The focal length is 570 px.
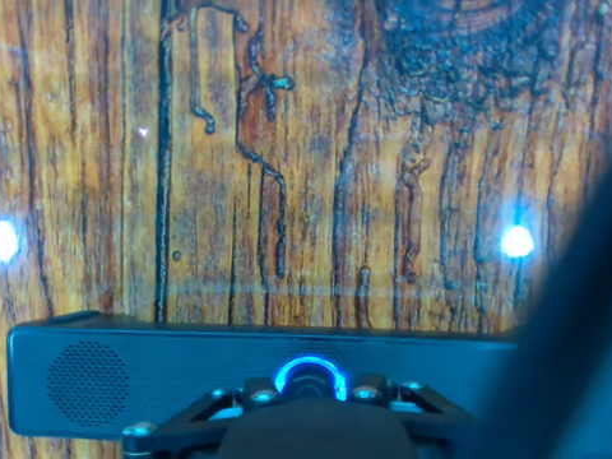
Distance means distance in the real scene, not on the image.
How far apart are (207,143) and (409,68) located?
0.122m

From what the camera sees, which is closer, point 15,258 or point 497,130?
point 497,130

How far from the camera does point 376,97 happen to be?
0.322 metres

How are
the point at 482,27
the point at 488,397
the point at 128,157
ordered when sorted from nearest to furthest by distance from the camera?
the point at 488,397
the point at 482,27
the point at 128,157

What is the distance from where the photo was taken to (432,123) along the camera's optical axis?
32.2 centimetres

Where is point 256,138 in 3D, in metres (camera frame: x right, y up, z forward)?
(-0.028, 0.052, 0.331)

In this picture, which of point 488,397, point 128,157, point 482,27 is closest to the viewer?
point 488,397

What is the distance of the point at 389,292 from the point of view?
337 mm

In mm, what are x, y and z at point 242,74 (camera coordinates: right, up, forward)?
(-35, 87, 327)

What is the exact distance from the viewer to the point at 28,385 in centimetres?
30.0

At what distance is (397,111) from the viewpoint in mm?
322

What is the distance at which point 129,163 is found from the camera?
13.37 inches

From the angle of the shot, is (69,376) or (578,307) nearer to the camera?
(69,376)

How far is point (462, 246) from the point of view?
1.081ft

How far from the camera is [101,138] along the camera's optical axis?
0.340 metres

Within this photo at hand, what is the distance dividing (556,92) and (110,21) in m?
0.251

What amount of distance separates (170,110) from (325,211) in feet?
0.348

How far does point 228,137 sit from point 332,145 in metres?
0.060

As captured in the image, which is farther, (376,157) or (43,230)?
(43,230)

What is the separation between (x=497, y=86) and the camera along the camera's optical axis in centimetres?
31.6

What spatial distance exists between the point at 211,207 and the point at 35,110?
116 mm

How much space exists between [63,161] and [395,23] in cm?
20.7

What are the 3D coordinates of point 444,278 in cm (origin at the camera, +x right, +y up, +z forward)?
(8.1, -2.9, 33.3)
